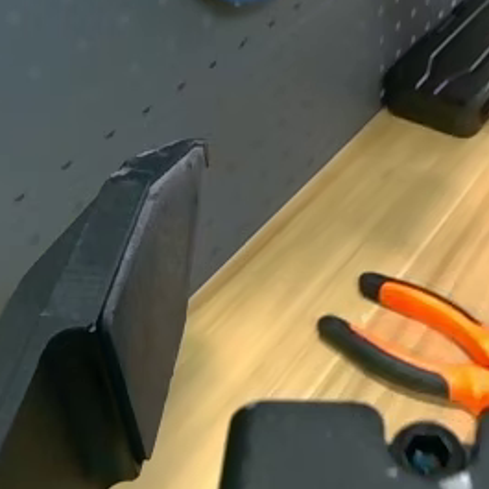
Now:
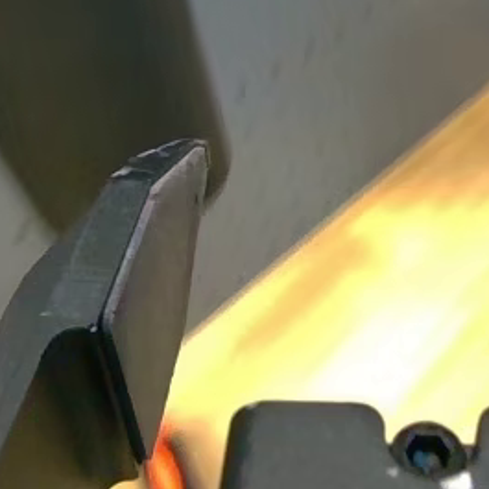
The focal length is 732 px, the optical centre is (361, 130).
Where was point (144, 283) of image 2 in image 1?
on the gripper
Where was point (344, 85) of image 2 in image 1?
hidden
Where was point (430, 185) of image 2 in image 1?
[284, 261]
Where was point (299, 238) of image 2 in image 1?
hidden
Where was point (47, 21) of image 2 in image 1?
out of view
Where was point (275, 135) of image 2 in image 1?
hidden
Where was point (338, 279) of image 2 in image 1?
[180, 387]
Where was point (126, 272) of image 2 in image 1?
on the gripper
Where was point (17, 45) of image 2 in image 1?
out of view
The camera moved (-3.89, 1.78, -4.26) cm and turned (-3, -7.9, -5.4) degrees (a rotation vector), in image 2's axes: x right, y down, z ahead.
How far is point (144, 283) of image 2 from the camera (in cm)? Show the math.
Match in image 1: it moves with the camera, so can't triangulate
Depth ~ 9.3 cm
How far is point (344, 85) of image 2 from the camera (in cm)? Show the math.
Match in image 1: hidden, so can't triangulate
Depth ~ 42.6 cm
